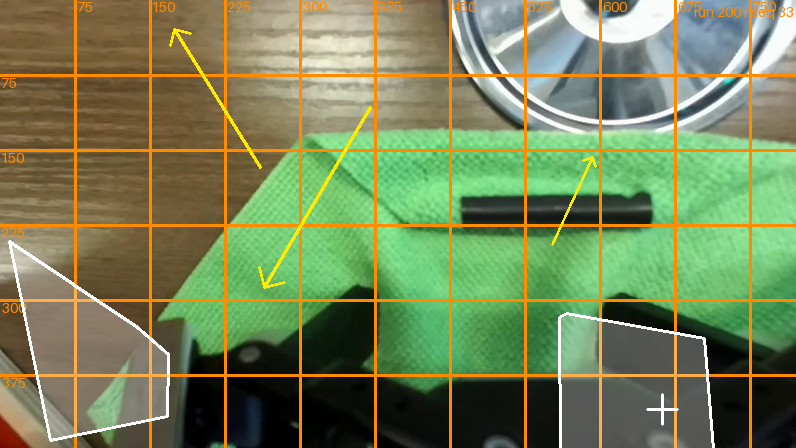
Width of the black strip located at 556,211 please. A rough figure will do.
About 1 cm.

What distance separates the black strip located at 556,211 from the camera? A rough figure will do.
Roughly 14 cm.

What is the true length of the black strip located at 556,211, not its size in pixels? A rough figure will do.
It comes to about 6 cm.

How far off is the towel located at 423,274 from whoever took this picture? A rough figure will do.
Looks like 15 cm.

